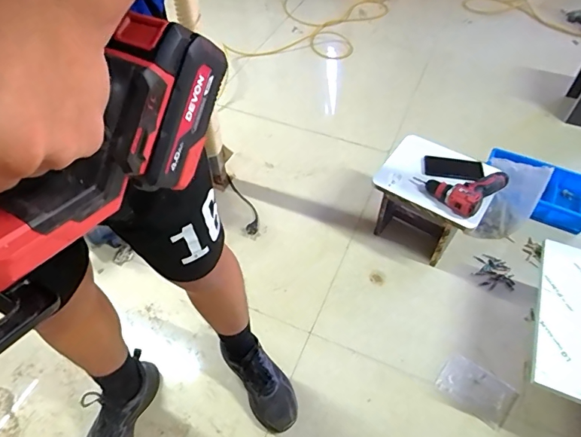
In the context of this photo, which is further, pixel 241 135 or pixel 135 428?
pixel 241 135

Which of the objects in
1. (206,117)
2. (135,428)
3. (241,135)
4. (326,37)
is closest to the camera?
(206,117)

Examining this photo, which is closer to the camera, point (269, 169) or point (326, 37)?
point (269, 169)

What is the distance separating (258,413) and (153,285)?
1.656ft

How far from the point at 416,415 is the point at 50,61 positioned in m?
1.103

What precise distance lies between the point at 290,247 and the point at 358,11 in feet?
5.263

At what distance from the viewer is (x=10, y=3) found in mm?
191

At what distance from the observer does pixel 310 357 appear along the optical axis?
1.149 meters

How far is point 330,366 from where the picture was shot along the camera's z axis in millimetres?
1138

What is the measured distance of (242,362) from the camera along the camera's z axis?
1015mm

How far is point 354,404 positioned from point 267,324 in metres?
0.312

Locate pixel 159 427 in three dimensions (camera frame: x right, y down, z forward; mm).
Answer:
(-320, 509, 1042)

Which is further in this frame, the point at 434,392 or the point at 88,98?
the point at 434,392

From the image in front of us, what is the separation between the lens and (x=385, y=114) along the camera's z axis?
1.970 m

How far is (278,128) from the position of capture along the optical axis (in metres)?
1.721

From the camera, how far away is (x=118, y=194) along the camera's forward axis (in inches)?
11.65

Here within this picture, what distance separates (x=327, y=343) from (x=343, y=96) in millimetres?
1356

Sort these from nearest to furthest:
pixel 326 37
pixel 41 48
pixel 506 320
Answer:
pixel 41 48
pixel 506 320
pixel 326 37

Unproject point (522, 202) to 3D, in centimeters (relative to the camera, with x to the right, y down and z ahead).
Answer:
(71.8, -5.0, 132.0)

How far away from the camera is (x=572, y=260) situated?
1.080 meters

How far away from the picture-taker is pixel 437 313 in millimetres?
1213

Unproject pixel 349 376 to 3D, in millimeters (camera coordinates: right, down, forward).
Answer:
(155, 415, 1123)

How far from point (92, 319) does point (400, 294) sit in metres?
0.834
